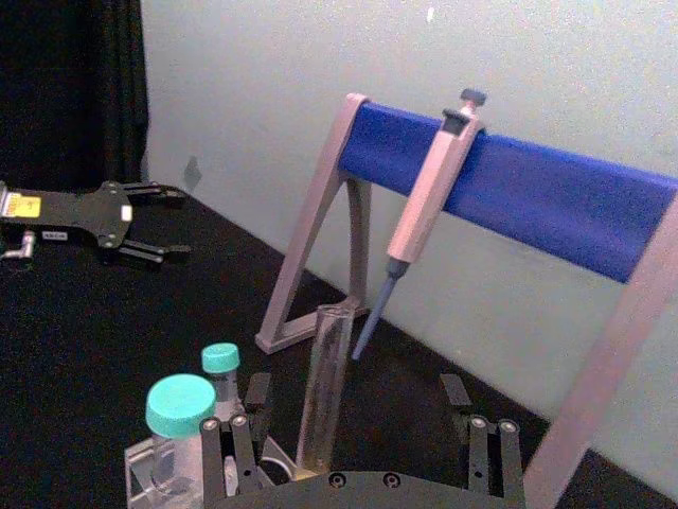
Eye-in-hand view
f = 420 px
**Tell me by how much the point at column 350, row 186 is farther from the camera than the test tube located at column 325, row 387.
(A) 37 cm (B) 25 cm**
B

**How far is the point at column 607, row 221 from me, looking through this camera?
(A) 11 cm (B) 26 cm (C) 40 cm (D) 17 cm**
B

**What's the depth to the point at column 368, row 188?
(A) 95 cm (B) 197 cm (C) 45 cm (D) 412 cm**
C

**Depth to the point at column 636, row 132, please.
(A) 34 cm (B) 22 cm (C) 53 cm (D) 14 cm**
A

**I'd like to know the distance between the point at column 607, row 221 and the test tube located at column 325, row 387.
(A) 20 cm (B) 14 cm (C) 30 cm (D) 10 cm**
A

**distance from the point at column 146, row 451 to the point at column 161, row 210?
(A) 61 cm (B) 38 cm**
A

